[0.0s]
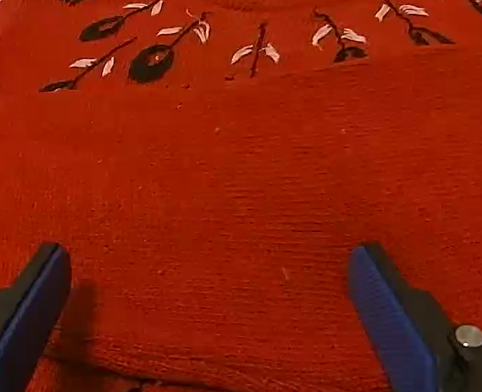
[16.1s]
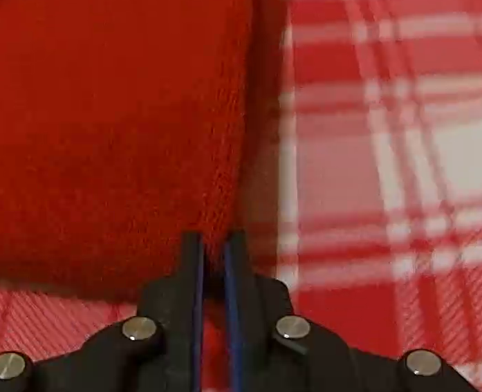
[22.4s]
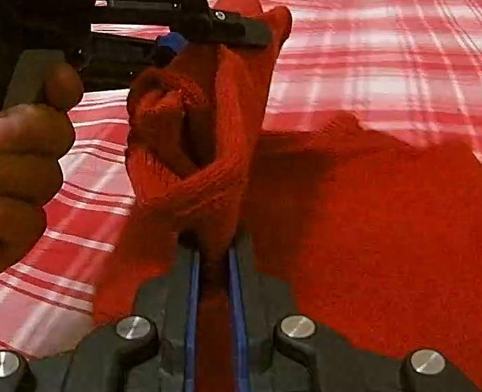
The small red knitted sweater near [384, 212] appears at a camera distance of 28 cm.
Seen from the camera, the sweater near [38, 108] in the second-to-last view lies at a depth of 18 cm.
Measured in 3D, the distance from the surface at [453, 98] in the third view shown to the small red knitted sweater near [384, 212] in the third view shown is 21 cm.
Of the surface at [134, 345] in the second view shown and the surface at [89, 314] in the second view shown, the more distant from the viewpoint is the surface at [89, 314] in the second view shown.
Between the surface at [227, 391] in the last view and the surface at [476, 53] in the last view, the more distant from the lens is the surface at [476, 53] in the last view.
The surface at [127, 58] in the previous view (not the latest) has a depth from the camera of 19 cm.
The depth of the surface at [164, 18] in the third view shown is 18 cm.
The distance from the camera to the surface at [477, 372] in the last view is 18 cm.
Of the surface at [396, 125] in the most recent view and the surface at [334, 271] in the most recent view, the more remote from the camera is the surface at [396, 125] in the most recent view.
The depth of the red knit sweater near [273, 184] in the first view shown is 14 cm.
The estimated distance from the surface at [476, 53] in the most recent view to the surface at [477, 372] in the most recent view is 45 cm.
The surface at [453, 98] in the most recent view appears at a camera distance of 40 cm.
